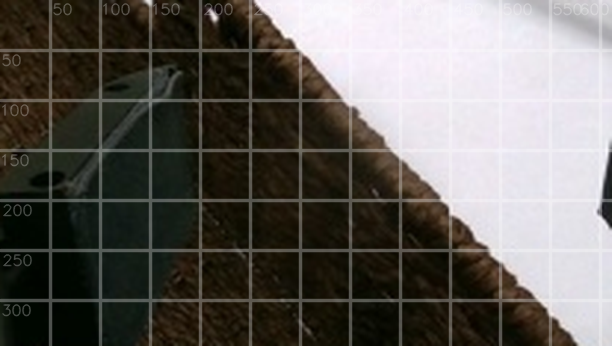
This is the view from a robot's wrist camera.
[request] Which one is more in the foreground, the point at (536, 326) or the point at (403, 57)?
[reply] I'd say the point at (536, 326).
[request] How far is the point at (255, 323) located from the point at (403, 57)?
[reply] Roughly 13.7 cm in a straight line.
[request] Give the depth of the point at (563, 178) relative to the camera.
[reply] That's 26.5 cm.
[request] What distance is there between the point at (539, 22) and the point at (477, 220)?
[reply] roughly 11.7 cm
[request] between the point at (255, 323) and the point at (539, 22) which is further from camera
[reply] The point at (539, 22) is more distant.
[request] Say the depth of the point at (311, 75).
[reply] 12.8 cm.
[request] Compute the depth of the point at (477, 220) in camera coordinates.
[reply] I'd say 25.2 cm.
